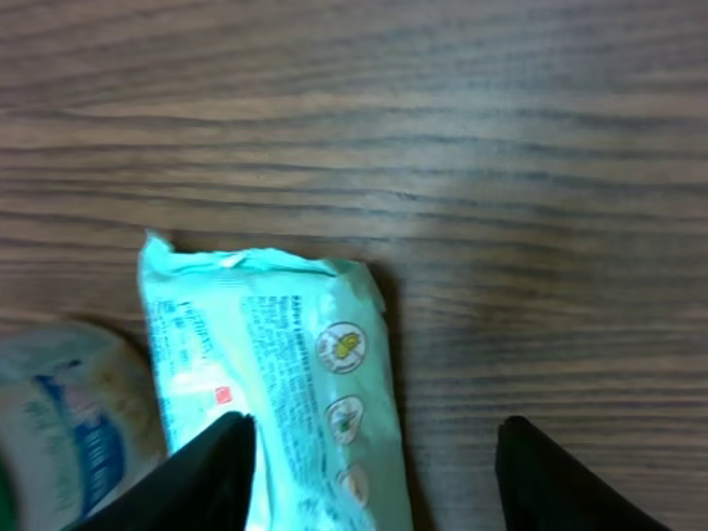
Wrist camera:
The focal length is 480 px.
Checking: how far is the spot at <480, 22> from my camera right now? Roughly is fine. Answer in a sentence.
The spot at <480, 22> lies at roughly 5 inches from the camera.
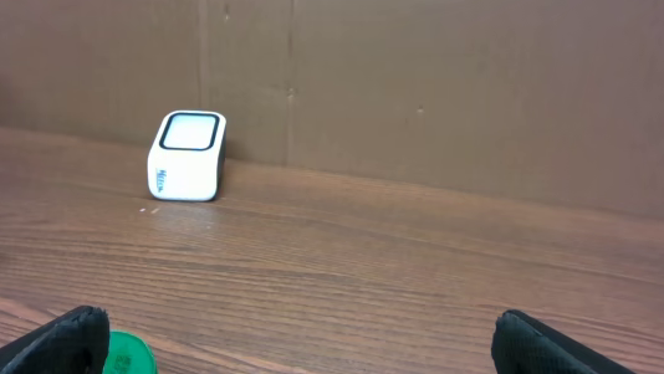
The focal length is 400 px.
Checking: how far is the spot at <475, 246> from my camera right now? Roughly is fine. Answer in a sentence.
The spot at <475, 246> lies at roughly 19 inches from the camera.
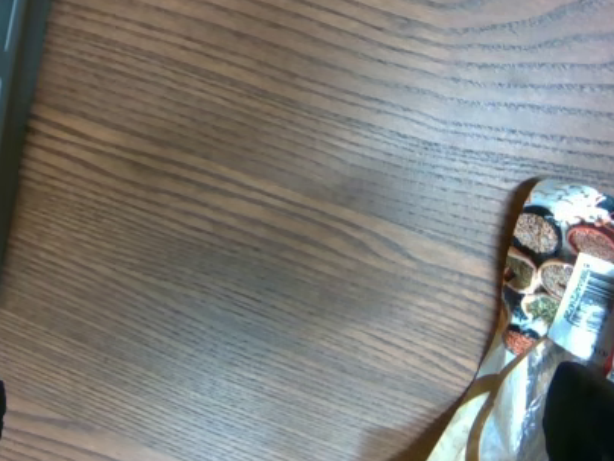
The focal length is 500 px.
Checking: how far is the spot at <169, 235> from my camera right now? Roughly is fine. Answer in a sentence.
The spot at <169, 235> lies at roughly 10 inches from the camera.
